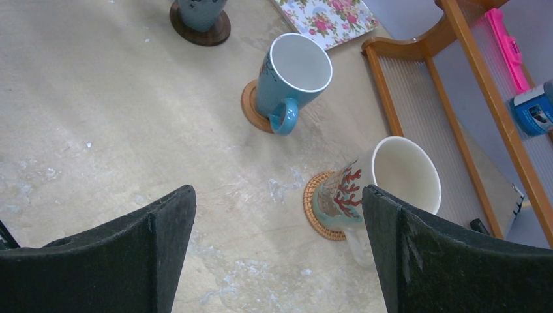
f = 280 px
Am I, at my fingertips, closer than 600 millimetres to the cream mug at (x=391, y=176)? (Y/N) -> Y.
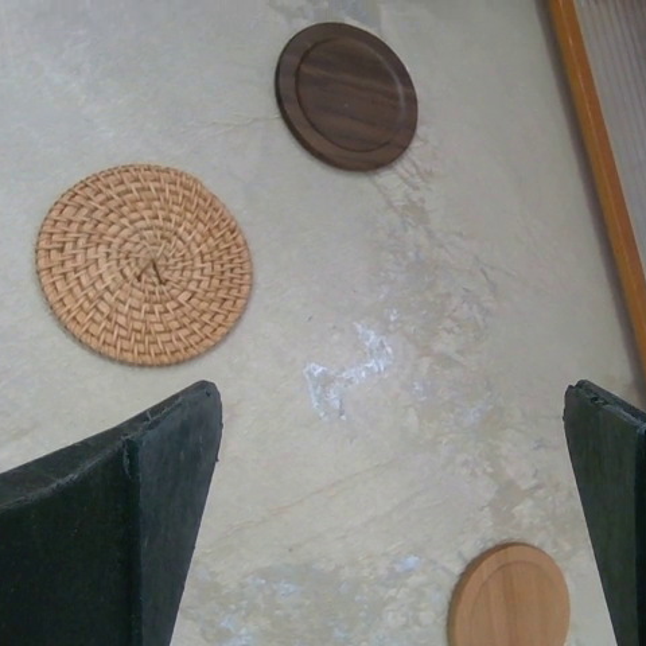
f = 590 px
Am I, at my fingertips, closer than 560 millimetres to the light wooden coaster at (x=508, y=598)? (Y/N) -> Y.
